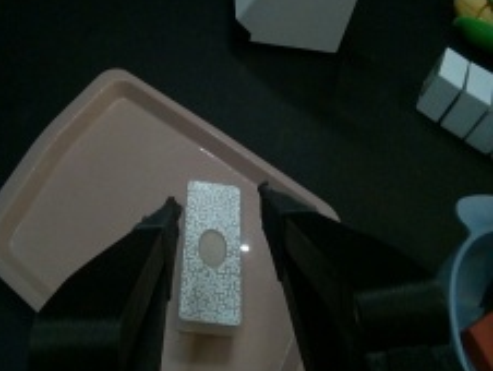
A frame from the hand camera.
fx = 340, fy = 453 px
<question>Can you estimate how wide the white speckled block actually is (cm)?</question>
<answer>The real width of the white speckled block is roughly 3.6 centimeters.</answer>
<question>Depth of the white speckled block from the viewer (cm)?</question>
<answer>The photo places the white speckled block at a depth of 20.5 centimeters.</answer>
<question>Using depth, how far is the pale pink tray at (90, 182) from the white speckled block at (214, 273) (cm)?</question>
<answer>Measured in 3D, the distance from the pale pink tray to the white speckled block is 10.7 centimeters.</answer>
